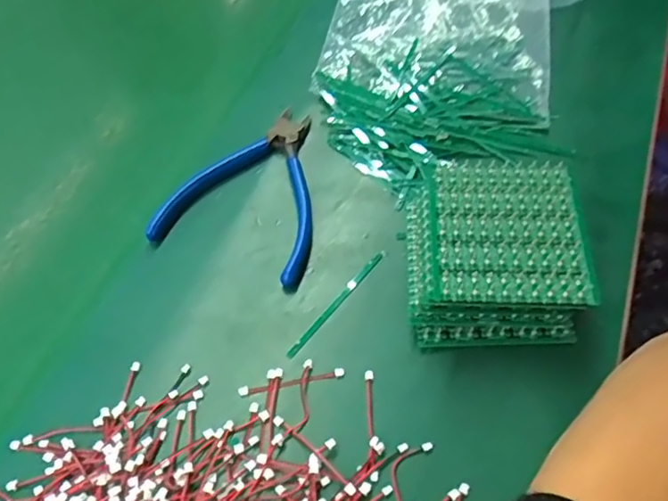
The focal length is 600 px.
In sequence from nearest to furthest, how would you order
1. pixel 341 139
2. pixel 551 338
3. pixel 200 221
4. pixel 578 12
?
pixel 551 338, pixel 200 221, pixel 341 139, pixel 578 12

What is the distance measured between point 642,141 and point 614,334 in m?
0.169

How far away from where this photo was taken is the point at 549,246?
320 mm

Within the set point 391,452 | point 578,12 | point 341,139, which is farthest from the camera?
point 578,12

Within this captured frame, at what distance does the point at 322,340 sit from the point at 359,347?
0.022 m

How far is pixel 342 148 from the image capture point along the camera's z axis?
1.422 ft

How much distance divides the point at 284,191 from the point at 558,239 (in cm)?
18.5

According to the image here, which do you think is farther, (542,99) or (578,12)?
(578,12)

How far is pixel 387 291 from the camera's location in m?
0.363

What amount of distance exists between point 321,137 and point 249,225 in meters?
0.096

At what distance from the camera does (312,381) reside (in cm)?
33.4

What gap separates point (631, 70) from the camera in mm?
510

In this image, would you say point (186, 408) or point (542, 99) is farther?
point (542, 99)

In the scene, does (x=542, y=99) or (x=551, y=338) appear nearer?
(x=551, y=338)

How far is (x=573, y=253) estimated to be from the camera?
0.315 meters

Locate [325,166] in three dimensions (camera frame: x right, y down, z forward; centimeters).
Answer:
(-0.6, -6.0, 42.6)

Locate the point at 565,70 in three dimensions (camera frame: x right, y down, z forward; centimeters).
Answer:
(18.1, -14.0, 46.7)

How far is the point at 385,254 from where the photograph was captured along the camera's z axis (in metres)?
0.380

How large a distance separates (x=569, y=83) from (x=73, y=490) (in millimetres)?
433

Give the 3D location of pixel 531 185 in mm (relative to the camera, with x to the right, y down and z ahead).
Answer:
(113, -37, 341)

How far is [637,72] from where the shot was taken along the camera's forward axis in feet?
1.673

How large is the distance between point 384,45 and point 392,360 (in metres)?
0.270

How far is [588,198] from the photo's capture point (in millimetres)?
402
